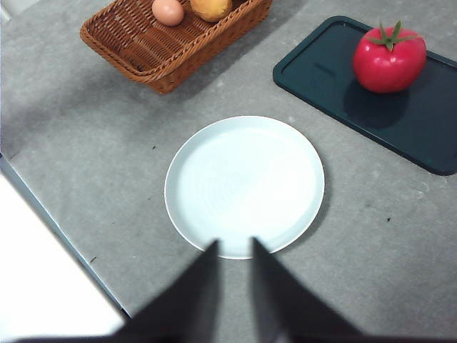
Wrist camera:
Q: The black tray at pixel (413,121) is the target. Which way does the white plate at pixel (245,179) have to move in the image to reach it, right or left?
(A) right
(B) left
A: (A)
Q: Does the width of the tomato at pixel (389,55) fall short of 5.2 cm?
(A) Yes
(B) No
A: (B)
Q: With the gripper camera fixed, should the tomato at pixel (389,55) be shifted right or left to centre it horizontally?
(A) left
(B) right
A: (A)
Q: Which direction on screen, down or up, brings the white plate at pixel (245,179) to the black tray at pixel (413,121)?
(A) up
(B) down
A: (A)
